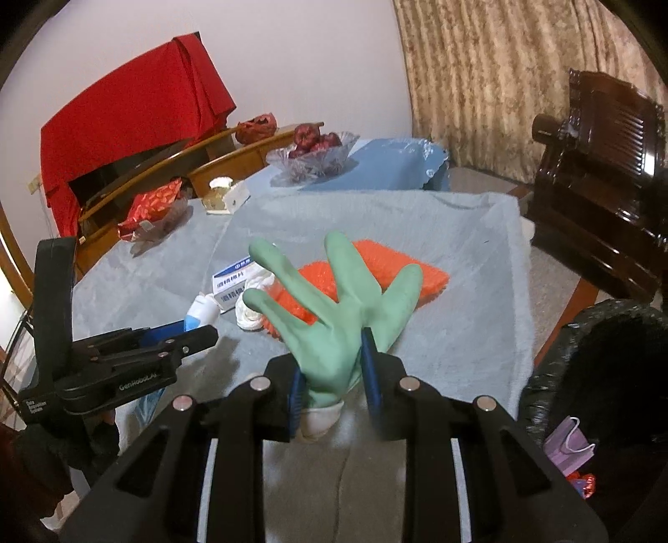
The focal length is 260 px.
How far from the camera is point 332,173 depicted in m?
0.636

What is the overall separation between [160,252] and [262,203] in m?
0.289

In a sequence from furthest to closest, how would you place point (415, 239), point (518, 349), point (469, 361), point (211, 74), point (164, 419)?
point (211, 74) > point (415, 239) > point (469, 361) > point (518, 349) > point (164, 419)

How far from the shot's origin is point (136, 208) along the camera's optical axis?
60.1cm

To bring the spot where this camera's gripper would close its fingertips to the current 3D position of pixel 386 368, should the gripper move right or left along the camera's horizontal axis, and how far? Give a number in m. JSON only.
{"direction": "right", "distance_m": 0.018}

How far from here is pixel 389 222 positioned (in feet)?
1.245

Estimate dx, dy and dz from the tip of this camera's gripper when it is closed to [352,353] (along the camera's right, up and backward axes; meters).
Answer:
(0.006, 0.001, 0.020)

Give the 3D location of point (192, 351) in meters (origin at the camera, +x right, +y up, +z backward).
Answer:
(-0.107, -0.059, -0.164)

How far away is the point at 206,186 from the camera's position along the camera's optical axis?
115.2 cm

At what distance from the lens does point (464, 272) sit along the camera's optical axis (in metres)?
0.269

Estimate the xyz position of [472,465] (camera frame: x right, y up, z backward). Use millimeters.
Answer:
(41, -57, -51)

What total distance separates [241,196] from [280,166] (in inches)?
5.09

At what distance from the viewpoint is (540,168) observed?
30.93 inches

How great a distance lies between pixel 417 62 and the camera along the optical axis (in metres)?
1.620

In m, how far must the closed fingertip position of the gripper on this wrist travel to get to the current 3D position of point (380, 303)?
0.037

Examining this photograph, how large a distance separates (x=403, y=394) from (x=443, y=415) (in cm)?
1.5

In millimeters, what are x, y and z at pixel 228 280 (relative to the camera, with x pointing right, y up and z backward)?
(-138, -9, -313)

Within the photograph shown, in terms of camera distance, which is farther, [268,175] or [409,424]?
[268,175]

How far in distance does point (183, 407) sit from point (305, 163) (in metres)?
0.607

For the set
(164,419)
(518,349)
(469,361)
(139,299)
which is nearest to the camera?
(164,419)

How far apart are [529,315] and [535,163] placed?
74.98 inches

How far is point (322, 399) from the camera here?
0.345 feet

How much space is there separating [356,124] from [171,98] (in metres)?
1.444

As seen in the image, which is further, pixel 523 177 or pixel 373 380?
pixel 523 177

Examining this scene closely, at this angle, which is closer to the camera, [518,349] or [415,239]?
[518,349]

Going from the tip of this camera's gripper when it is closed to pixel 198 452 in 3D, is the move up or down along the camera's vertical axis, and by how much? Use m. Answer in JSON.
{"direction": "down", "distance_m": 0.018}

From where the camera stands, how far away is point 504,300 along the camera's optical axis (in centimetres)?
20.6
